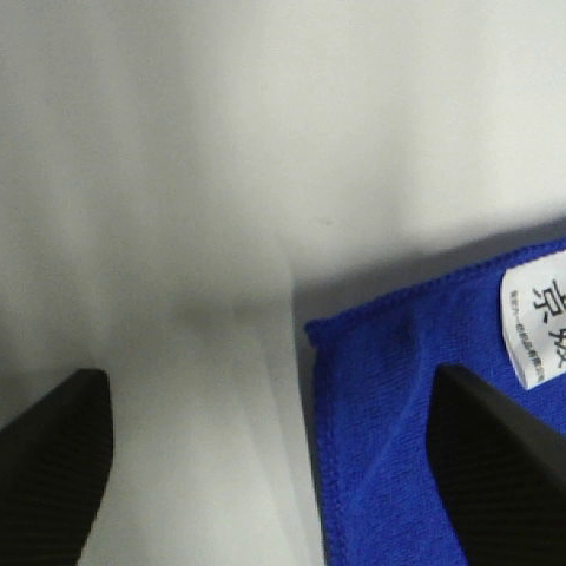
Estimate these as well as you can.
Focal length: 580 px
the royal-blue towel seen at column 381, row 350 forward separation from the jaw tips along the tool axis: 22 mm
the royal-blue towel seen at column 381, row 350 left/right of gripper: Right
